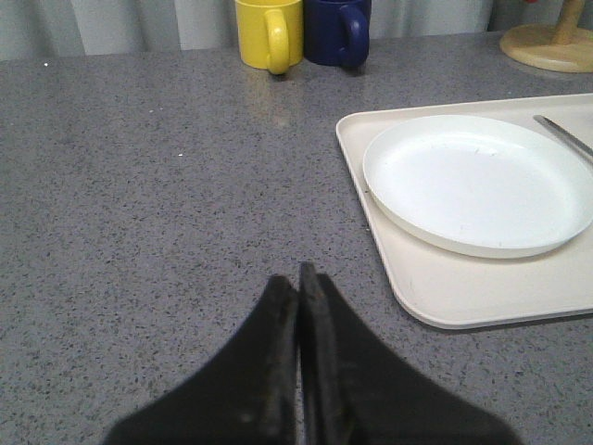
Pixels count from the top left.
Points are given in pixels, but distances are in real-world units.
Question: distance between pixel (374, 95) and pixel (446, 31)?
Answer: 23.5 cm

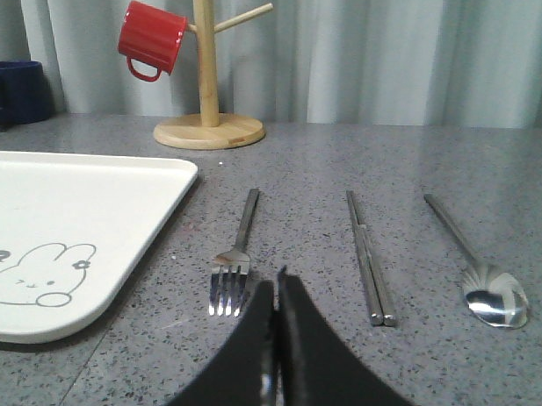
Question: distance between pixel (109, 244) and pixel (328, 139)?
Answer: 34.4 cm

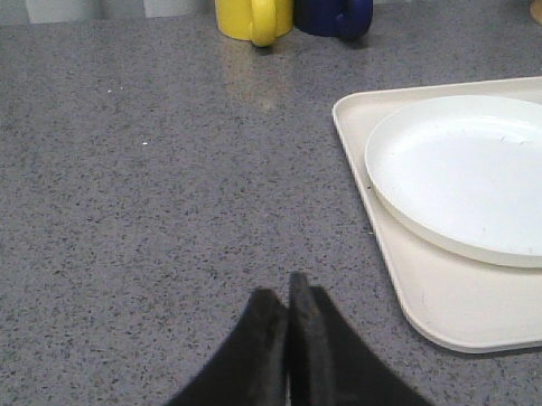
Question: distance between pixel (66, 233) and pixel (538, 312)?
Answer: 29.2 cm

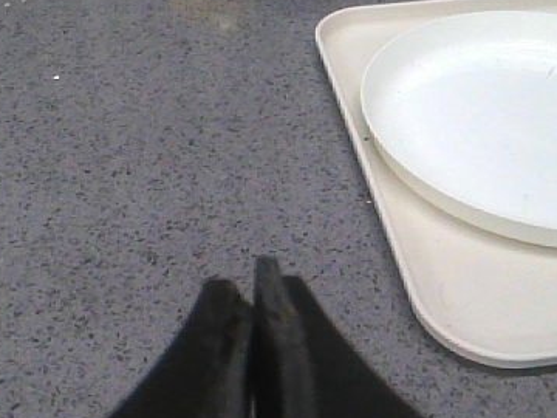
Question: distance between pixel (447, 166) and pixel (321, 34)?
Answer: 13.0 cm

